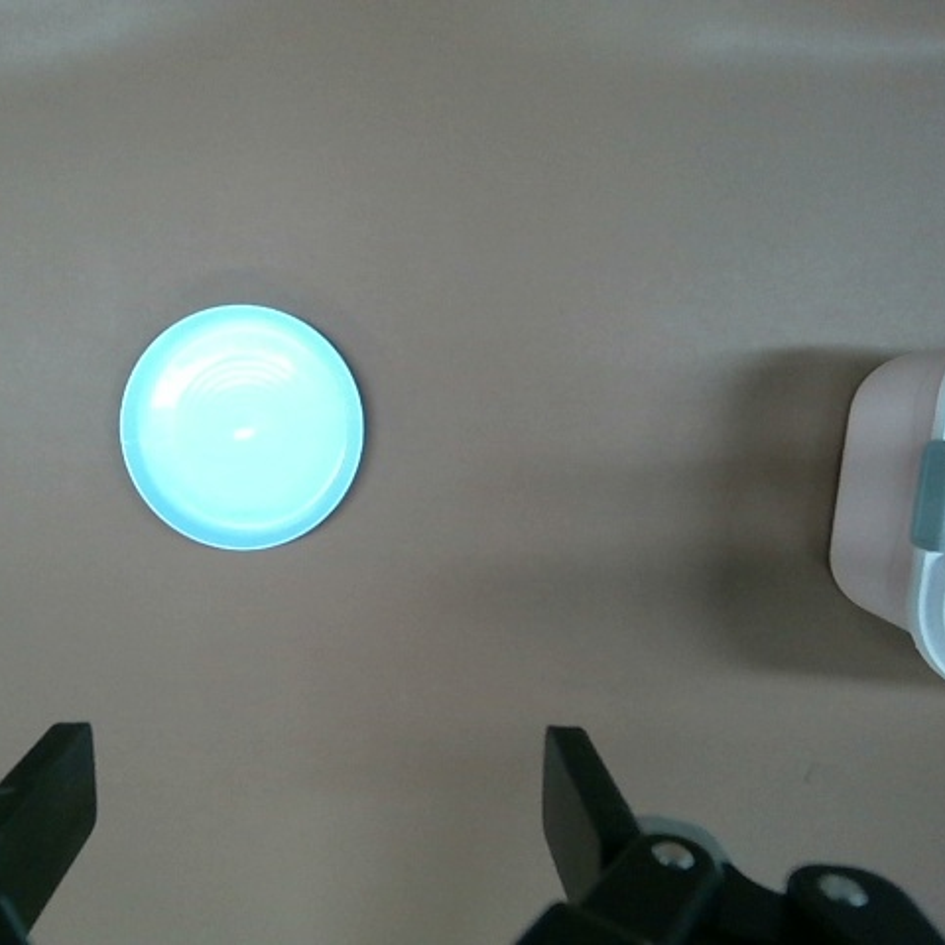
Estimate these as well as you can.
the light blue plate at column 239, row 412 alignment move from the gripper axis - 0.089 meters to the left / 0.077 meters up
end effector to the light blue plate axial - 0.433 meters
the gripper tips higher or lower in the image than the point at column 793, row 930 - higher
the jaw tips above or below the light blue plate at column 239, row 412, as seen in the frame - below
